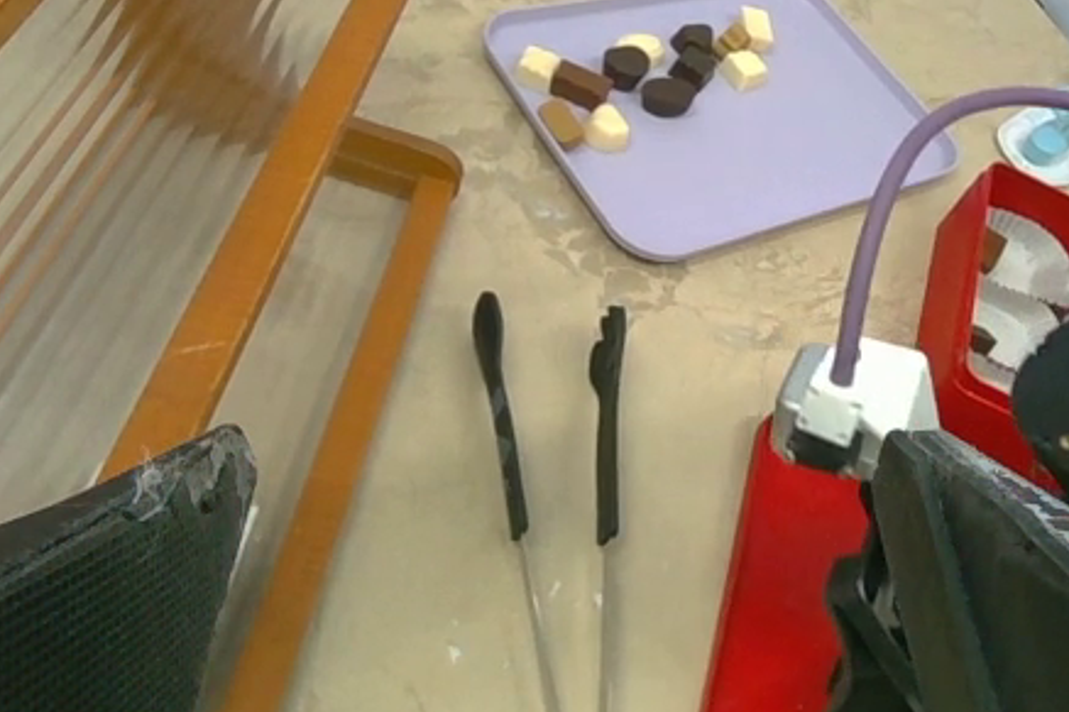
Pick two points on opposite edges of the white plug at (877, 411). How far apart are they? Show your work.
Actual size ≈ 5.7 cm
Endpoints: (781, 390), (938, 425)
Apparent size = √((938 − 781)² + (425 − 390)²) = 161 px
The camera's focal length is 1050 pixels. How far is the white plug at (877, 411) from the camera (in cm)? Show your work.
Distance from the camera = focal length × actual size ÷ apparent size = 1050 × 5.7 ÷ 161 = 37.2 cm
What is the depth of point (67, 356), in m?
0.47
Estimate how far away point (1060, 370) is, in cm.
29.9
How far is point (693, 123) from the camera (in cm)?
70.6
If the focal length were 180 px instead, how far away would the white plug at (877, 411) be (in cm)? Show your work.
Distance from the camera = focal length × actual size ÷ apparent size = 180 × 5.7 ÷ 161 = 6.4 cm
